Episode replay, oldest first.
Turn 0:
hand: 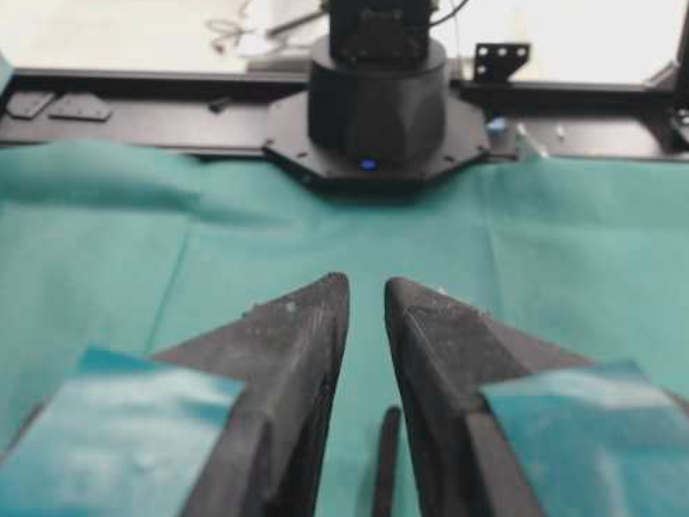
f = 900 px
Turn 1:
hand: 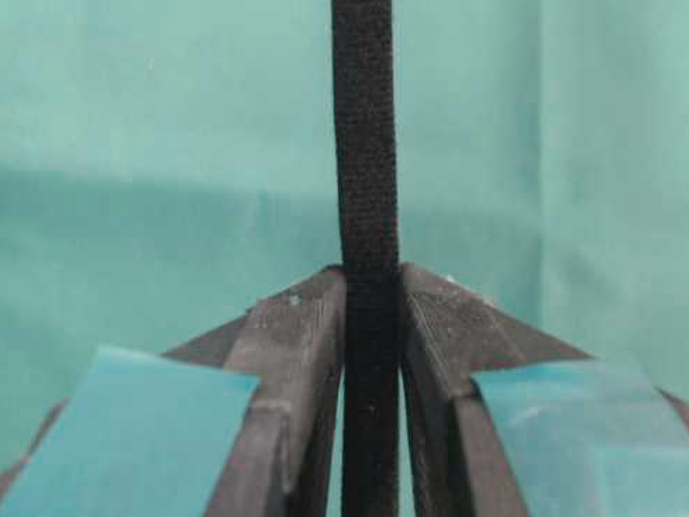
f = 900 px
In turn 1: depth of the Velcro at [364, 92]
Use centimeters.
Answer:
13.8 cm
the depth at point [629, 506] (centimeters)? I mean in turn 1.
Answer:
6.8 cm
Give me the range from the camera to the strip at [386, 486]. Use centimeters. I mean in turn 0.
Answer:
44.2 cm
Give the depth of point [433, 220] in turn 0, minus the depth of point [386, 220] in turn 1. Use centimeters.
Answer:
51.7 cm
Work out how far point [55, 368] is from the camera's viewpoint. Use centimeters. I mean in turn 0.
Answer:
51.3 cm
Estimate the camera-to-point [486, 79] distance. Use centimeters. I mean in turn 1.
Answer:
33.1 cm
